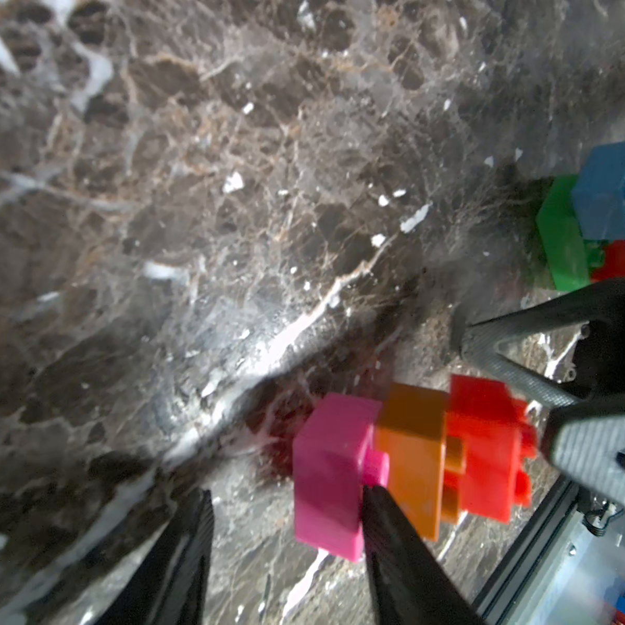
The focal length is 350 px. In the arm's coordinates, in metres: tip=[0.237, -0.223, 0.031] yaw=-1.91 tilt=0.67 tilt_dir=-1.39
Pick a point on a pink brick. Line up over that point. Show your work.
Pink brick: pixel (325, 475)
Where the gripper would land: (247, 466)
Error right in the picture ≈ 0.009 m
Error up in the picture ≈ 0.006 m (measured in the arm's xy plane; from this camera angle, the point appears below the landing spot)
Picture right, in the arm's axes = (cos(yaw), sin(yaw)) = (cos(-1.91), sin(-1.91)) = (-0.333, -0.943)
Picture up, in the arm's axes = (-sin(yaw), cos(yaw)) = (0.943, -0.333)
Move = error right × picture right + error up × picture up = 0.009 × (-0.333, -0.943) + 0.006 × (0.943, -0.333) = (0.003, -0.010) m
Goal = tip + move = (0.237, -0.223) + (0.003, -0.010) = (0.240, -0.233) m
Distance to move = √(0.003² + (-0.010)²) = 0.010 m
Lined up to begin with (within 0.02 m)? 0.010 < 0.02, so yes
